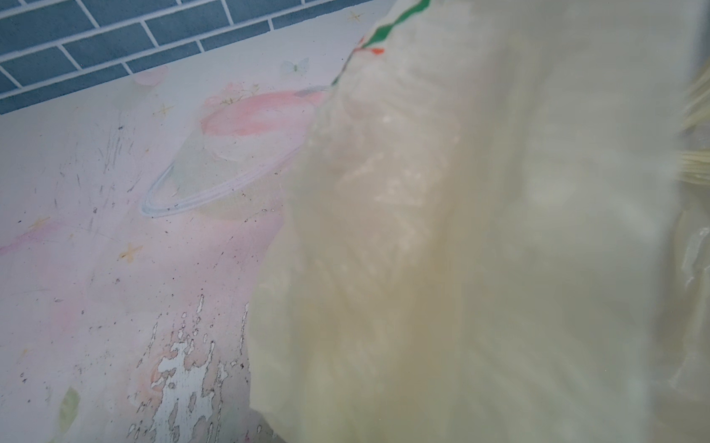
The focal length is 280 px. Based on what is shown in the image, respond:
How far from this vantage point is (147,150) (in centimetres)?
36.8

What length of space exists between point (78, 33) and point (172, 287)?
16.58 inches

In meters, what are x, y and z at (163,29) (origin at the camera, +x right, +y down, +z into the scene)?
(-0.301, -0.280, 0.466)

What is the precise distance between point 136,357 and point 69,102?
1.382ft

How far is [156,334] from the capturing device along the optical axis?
0.24m

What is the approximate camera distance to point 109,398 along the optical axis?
0.22 metres

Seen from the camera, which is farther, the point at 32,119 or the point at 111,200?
the point at 32,119

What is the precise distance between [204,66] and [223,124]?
14.3 centimetres

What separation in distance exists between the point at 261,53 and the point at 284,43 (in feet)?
0.13

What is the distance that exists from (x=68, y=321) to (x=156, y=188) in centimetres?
14.9

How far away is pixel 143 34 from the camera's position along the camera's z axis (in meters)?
0.46

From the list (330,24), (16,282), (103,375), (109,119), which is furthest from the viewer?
(330,24)

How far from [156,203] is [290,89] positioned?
0.22m

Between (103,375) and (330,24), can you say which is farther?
(330,24)

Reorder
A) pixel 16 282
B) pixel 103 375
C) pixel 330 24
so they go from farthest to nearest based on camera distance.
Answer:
pixel 330 24 → pixel 16 282 → pixel 103 375

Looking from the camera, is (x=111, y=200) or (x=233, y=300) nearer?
(x=233, y=300)

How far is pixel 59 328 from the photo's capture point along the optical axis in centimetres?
25.0

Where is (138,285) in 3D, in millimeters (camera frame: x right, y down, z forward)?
(-210, 59, 268)

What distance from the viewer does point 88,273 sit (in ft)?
0.92

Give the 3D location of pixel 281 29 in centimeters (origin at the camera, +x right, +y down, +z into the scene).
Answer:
(-12.0, -29.1, 48.8)

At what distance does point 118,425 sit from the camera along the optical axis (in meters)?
0.20

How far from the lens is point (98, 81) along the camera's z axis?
476 mm

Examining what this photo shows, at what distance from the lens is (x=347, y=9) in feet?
1.65
